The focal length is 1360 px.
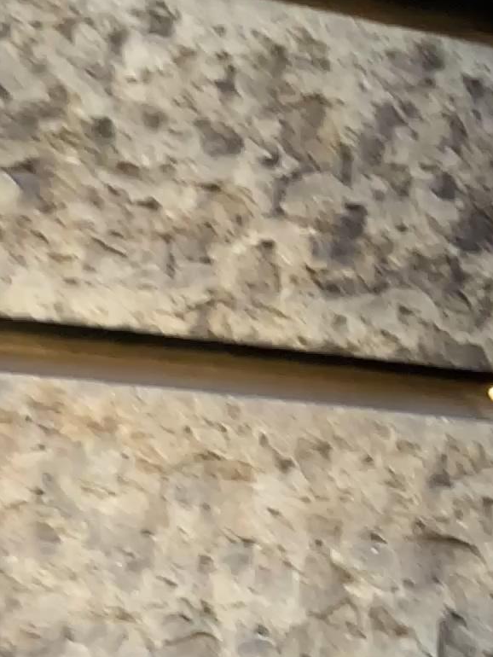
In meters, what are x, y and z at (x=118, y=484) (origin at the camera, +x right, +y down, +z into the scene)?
(-0.15, 0.18, 1.65)

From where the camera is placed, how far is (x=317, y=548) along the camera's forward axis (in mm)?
1711

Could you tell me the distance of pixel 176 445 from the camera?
65.5 inches

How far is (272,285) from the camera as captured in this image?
5.57ft

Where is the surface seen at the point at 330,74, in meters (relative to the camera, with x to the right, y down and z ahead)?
(0.11, -0.33, 1.74)

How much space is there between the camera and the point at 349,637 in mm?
1720

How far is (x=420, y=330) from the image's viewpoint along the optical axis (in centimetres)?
175

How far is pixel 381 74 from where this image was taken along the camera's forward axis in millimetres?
1757

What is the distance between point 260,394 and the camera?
1.71 metres

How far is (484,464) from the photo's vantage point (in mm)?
1767

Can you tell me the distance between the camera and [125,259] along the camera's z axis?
1.66 m
